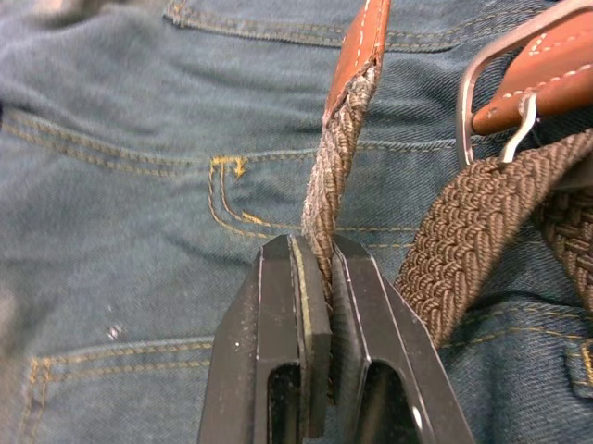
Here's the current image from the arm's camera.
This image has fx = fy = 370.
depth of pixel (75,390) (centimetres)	14.3
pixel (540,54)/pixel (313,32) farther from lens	pixel (313,32)
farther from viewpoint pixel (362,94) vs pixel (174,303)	pixel (174,303)
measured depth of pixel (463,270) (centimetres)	8.4
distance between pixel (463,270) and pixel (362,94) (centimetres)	4.8
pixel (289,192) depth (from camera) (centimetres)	14.9
